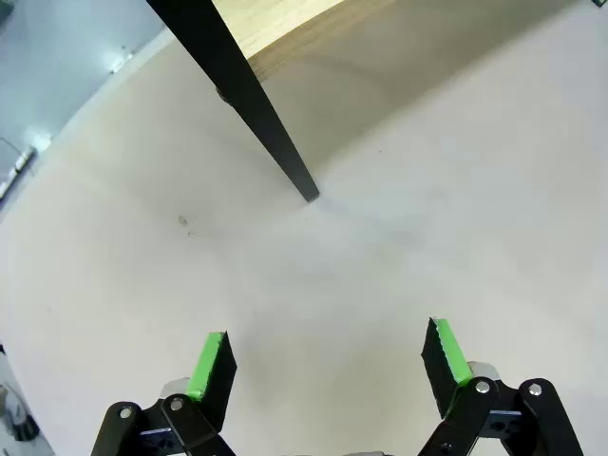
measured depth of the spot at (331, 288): 9.2in
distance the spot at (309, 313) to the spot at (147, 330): 5.2in
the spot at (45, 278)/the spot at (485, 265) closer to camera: The spot at (485, 265)
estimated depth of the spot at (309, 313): 9.2in
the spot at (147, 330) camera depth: 9.9in
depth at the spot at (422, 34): 9.6in
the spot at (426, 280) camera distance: 8.9in
